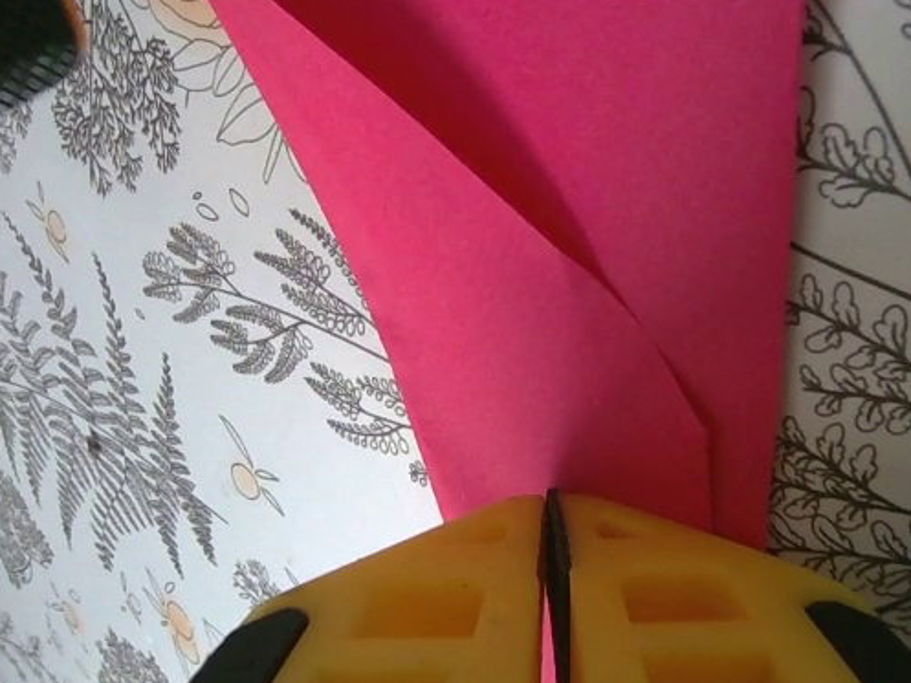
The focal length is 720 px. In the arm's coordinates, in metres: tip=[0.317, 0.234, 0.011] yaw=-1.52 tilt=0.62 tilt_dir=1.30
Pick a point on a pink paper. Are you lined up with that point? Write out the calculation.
Pink paper: at (514, 30)
Where the gripper would land if it went straight down: (556, 525)
Gap right in the image ≈ -0.002 m
Gap up in the image ≈ 0.062 m
Image right, in the arm's axes = (cos(yaw), sin(yaw)) = (cos(-1.52), sin(-1.52)) = (0.051, -0.999)
Image up, in the arm's axes = (-sin(yaw), cos(yaw)) = (0.999, 0.051)
Move = gap right * image right + gap up * image up = -0.002 * (0.051, -0.999) + 0.062 * (0.999, 0.051) = (0.062, 0.005) m
Goal = tip + move = (0.317, 0.234) + (0.062, 0.005) = (0.379, 0.239) m
Length of the move = sqrt(0.062^2 + 0.005^2) = 0.062 m
Lined up (within 0.02 m)? 0.062 >= 0.02, so no
